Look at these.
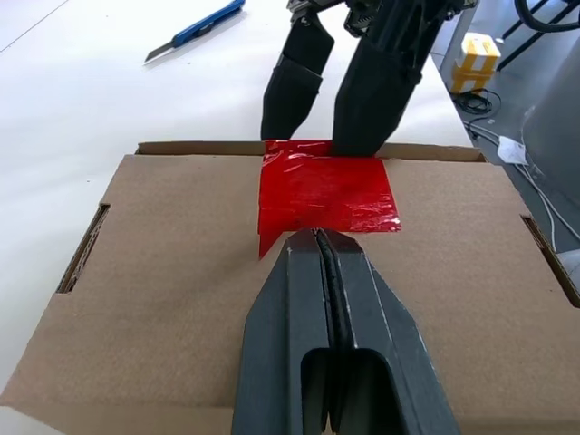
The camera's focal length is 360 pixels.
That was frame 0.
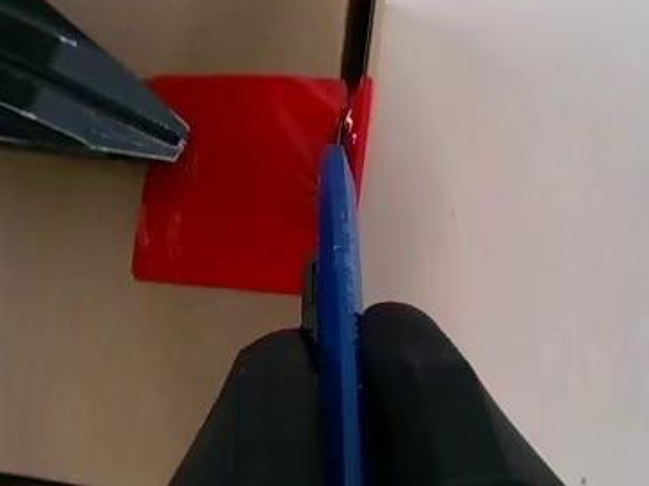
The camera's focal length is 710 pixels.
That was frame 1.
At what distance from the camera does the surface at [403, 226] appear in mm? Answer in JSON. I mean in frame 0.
{"estimate_mm": 118}
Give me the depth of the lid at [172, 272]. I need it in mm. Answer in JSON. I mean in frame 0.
{"estimate_mm": 105}
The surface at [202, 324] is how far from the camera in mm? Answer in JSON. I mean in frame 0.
{"estimate_mm": 93}
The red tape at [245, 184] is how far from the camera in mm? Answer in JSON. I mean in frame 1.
{"estimate_mm": 131}
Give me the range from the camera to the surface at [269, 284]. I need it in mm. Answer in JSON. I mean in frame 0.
{"estimate_mm": 76}
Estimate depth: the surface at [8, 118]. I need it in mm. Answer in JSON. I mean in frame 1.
{"estimate_mm": 125}
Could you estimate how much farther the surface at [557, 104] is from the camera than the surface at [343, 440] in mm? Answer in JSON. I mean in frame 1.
{"estimate_mm": 133}
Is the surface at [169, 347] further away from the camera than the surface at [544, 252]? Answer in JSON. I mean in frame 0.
{"estimate": false}
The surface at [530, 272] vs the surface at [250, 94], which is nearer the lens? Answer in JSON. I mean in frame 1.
{"estimate": "surface at [250, 94]"}
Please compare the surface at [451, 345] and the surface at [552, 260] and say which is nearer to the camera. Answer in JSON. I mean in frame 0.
{"estimate": "surface at [451, 345]"}
